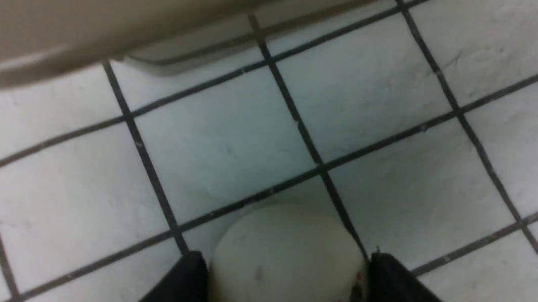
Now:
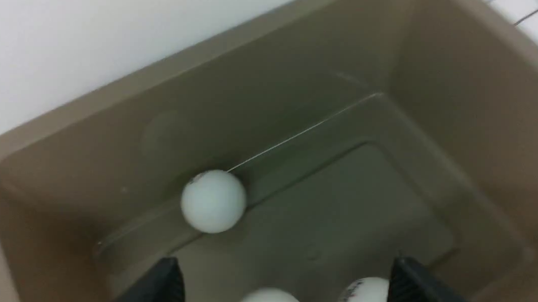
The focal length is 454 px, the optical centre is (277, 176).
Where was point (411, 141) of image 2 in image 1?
out of view
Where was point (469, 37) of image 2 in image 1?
out of view
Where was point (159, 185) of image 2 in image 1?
out of view
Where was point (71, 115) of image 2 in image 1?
out of view
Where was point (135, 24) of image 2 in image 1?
out of view
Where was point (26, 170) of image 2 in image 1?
out of view
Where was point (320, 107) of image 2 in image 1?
out of view
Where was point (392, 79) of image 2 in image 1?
out of view
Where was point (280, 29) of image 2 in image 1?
out of view
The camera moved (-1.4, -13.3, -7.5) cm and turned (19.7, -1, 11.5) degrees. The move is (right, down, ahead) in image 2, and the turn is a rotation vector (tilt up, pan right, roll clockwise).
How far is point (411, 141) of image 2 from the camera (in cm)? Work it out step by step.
Match in image 1: out of view, so can't triangulate
Depth ≈ 33.0 cm
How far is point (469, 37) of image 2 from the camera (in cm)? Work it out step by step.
Match in image 1: out of view, so can't triangulate
Depth ≈ 28.5 cm
